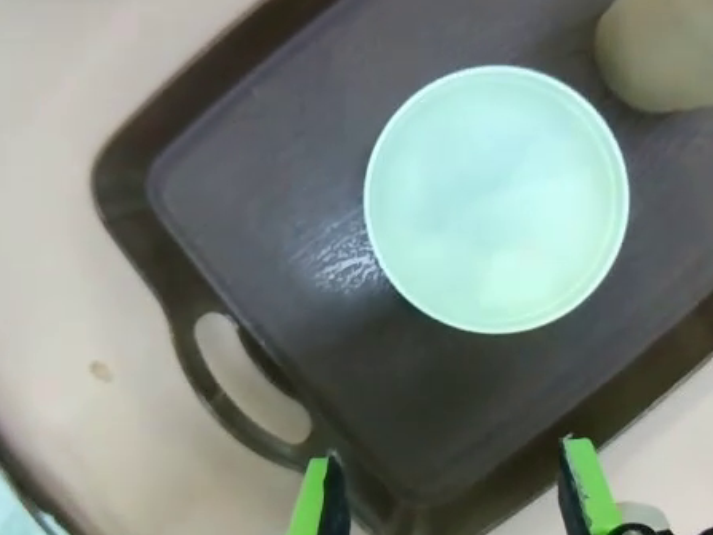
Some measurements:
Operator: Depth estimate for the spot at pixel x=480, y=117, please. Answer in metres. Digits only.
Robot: 0.241
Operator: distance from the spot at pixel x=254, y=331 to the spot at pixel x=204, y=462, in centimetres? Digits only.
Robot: 8.4
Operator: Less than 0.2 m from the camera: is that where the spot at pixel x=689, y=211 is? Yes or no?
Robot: No.
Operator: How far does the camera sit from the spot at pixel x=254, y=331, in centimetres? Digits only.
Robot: 30.2
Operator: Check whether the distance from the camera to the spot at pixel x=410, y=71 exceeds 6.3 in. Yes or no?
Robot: Yes.
